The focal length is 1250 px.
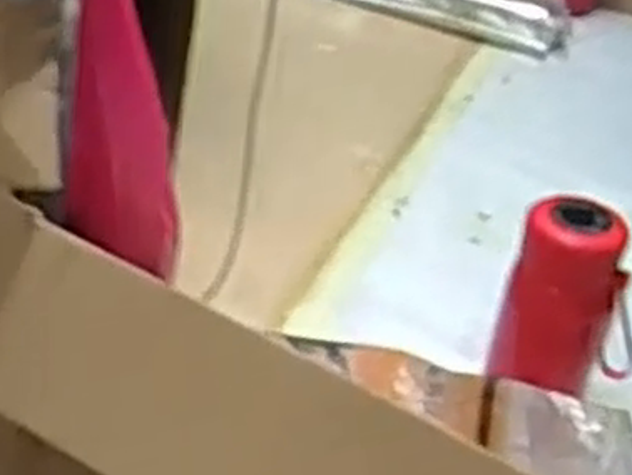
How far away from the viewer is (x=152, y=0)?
0.906 meters

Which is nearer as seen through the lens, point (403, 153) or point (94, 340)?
point (94, 340)

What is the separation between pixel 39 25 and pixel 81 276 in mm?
123

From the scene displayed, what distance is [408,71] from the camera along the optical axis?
1438 mm

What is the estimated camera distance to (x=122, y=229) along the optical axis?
0.706 meters

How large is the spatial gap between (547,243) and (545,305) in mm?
45

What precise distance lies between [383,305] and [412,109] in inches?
9.47

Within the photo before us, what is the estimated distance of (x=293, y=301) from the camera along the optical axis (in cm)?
103.0

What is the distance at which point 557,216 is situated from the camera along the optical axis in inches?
33.00

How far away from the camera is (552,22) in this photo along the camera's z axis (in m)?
1.530

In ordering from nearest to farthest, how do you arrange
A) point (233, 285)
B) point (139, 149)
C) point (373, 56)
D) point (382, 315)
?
point (139, 149) → point (233, 285) → point (382, 315) → point (373, 56)

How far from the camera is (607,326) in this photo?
2.891 feet

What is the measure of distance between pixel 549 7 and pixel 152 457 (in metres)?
1.112

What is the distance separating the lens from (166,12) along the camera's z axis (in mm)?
905

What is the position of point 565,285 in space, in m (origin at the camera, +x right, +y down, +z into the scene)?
(0.168, 0.032, 0.852)

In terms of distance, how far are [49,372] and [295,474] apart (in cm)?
12.7

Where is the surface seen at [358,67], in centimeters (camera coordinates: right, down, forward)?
(4.8, -19.4, 142.9)

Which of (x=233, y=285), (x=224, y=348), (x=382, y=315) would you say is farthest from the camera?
(x=382, y=315)

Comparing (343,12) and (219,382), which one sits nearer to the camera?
(219,382)

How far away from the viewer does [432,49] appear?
1496 mm

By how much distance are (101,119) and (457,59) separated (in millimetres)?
854

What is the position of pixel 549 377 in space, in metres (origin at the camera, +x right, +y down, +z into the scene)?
(0.163, 0.098, 0.884)

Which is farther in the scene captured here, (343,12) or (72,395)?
(343,12)
